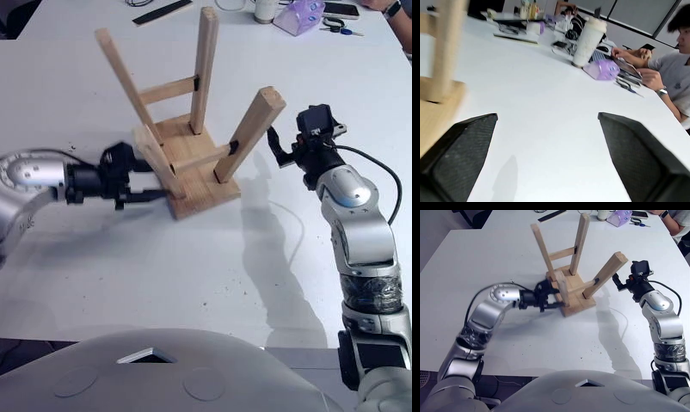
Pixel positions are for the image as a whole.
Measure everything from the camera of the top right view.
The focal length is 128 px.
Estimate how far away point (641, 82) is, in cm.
68.7
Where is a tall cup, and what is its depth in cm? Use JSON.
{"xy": [588, 40], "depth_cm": 48.3}
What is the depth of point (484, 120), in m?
0.082
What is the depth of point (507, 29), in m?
0.651
